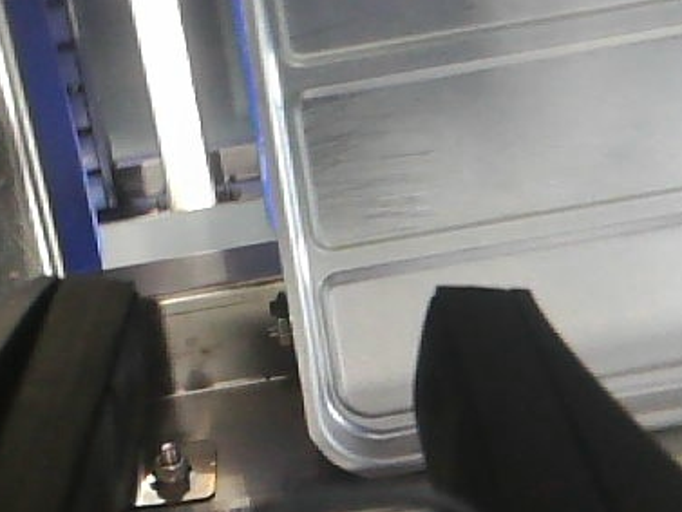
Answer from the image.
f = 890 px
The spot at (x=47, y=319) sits 10.3cm from the camera.
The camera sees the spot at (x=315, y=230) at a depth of 18.7cm.
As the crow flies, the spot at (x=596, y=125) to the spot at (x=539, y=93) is 1.4cm.
